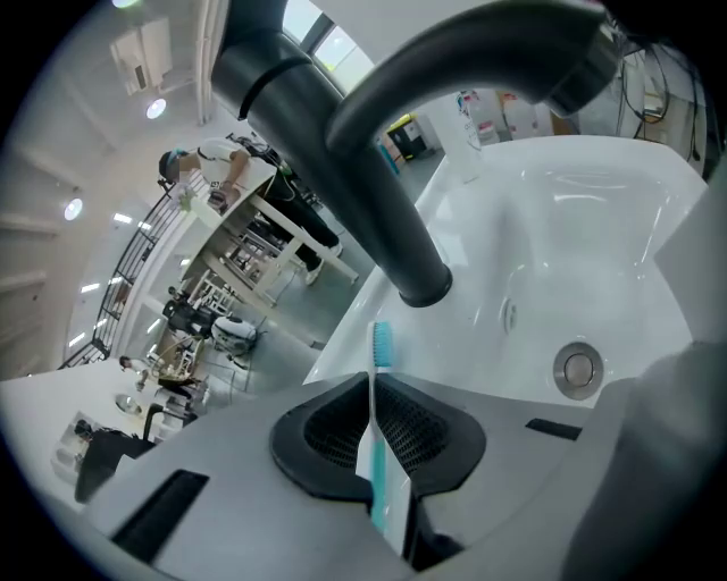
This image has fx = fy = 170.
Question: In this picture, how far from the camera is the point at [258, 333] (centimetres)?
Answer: Looks like 157.8 centimetres.

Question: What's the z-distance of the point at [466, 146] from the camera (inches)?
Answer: The depth is 6.0 inches.

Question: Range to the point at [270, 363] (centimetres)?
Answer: Maybe 115.8 centimetres.

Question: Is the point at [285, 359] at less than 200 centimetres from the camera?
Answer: yes

